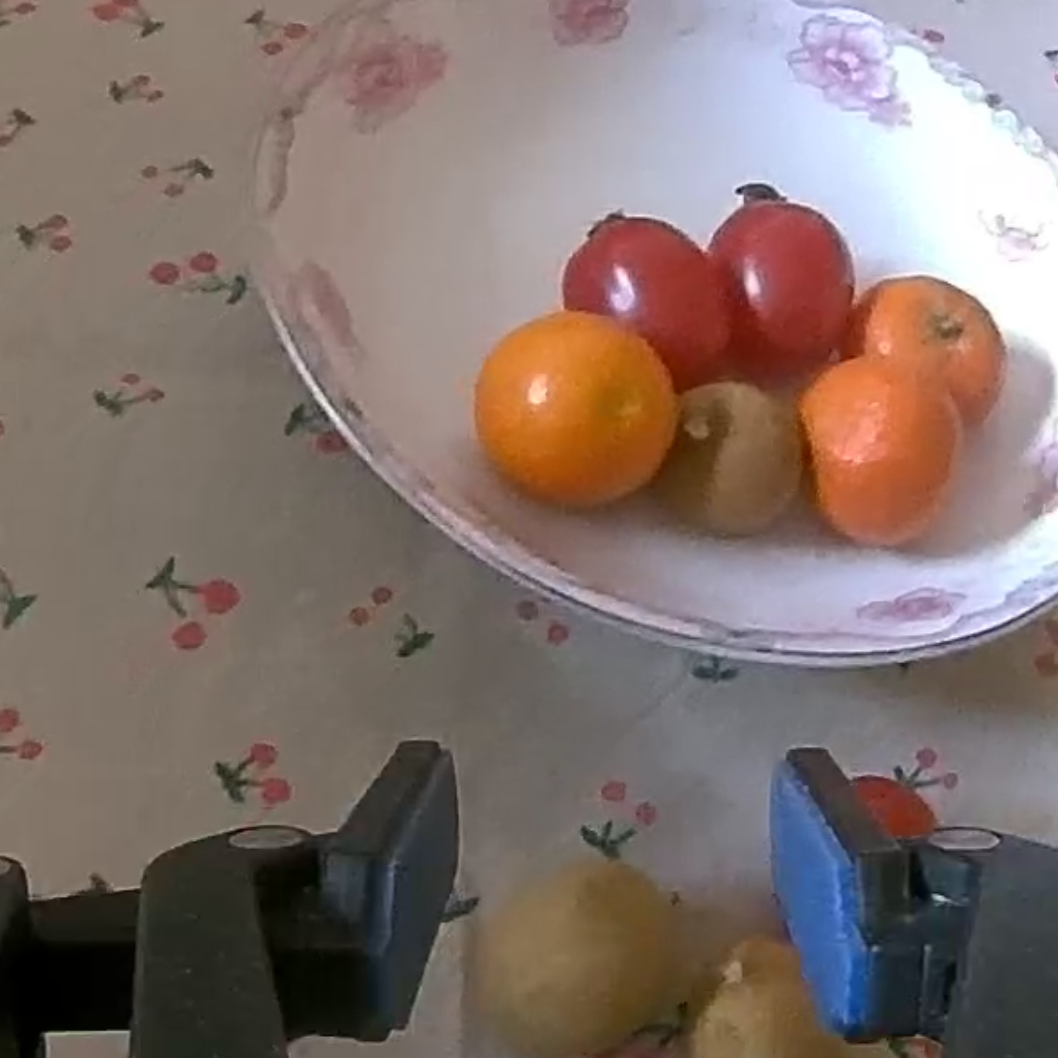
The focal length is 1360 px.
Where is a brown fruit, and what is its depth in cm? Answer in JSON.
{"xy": [732, 473], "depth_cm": 23.3}
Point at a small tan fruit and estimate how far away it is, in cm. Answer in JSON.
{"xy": [571, 970], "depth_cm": 18.5}
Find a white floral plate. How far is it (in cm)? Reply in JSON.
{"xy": [501, 98], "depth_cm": 29.4}
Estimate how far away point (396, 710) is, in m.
0.222
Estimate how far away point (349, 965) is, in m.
0.101
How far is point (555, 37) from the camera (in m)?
0.303
